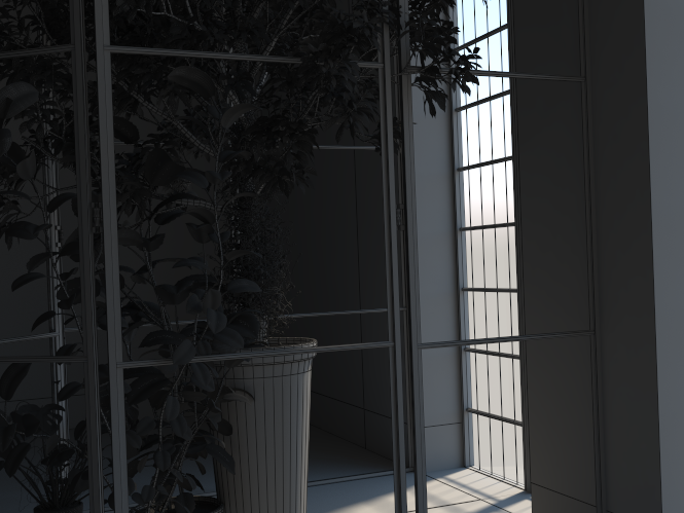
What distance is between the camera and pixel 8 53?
3367 mm

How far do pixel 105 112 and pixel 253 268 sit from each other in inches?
48.4

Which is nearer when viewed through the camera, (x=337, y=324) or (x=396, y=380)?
(x=396, y=380)

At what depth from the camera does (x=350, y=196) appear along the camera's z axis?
7.32 meters

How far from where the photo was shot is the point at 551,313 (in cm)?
436

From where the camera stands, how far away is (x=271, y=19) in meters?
4.46

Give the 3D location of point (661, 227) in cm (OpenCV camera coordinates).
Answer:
(132, -12, 369)

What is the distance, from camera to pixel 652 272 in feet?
12.0

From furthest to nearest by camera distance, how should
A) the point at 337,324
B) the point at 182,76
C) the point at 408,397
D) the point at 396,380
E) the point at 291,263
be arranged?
1. the point at 291,263
2. the point at 337,324
3. the point at 408,397
4. the point at 396,380
5. the point at 182,76

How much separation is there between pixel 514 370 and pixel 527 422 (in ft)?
1.15

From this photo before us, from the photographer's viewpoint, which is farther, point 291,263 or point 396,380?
point 291,263

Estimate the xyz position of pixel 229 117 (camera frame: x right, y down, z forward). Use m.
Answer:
(-0.39, -0.49, 3.27)

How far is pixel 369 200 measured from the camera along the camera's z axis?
22.8ft

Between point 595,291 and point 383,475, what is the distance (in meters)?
2.75

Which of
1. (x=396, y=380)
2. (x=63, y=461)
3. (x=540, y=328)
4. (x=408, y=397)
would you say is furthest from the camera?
(x=408, y=397)

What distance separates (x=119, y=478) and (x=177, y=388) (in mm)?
991

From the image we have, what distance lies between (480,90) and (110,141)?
3347 millimetres

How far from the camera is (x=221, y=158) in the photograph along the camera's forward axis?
10.9ft

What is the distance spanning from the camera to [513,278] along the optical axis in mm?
5739

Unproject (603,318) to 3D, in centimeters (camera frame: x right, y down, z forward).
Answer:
(116, 27, 399)

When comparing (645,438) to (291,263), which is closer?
(645,438)

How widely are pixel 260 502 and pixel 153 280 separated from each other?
1137mm

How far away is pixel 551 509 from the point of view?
4.41 meters
